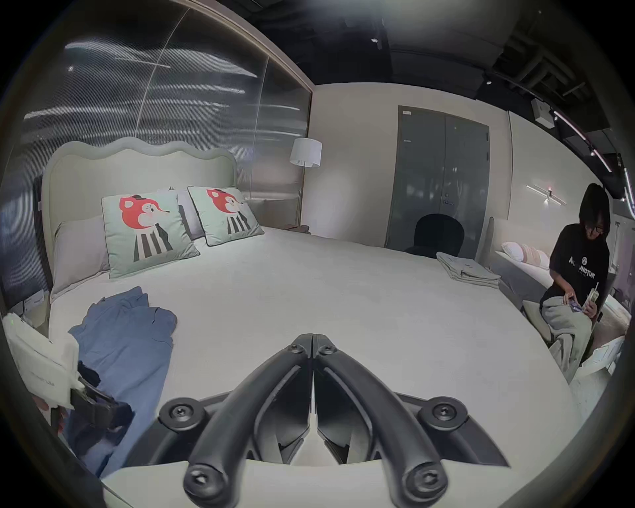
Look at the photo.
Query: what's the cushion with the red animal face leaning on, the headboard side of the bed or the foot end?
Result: the headboard side
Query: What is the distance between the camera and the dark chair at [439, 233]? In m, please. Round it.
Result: 1.52 metres
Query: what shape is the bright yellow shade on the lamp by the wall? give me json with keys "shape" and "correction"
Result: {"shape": "drum-like", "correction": "the lamp shade is white, not bright yellow"}
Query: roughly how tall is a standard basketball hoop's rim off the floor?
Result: the rim sits about 3.05 metres, or 10 feet, above the floor.
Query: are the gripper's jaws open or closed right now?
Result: the gripper is closed, with its tips touching.
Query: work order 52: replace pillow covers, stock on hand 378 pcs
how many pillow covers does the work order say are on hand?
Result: 378 pcs
